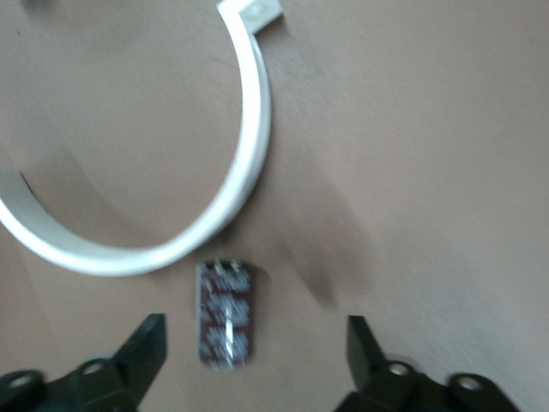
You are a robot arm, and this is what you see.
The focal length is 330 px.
Operator: The curved white bracket: how far above or below the gripper axis, as the wrist camera sees it? Measure in meters. Tell me briefly.
Robot: Go 0.058 meters up.
Operator: The dark cylindrical electrolytic capacitor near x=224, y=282: how far above or below the gripper axis, as the wrist camera sees it? Measure in meters. Tell me briefly.
Robot: Go 0.028 meters up.
Operator: In which direction and by how much should the end effector translate sideways to align with the dark cylindrical electrolytic capacitor? Measure in meters. Tell me briefly.
Robot: Close to 0.015 meters to the left.
Operator: how much further forward from the gripper tips to the curved white bracket
Measure in meters. Tell me briefly.
Robot: Roughly 0.018 meters.
Operator: What's the left-right separation from the fingertips to the curved white bracket? Measure in meters. Tell me briefly.
Robot: From here, 0.126 meters to the left.
Operator: What distance is the dark cylindrical electrolytic capacitor from the camera at? Measure in meters. Tell me briefly.
Robot: Around 0.156 meters.
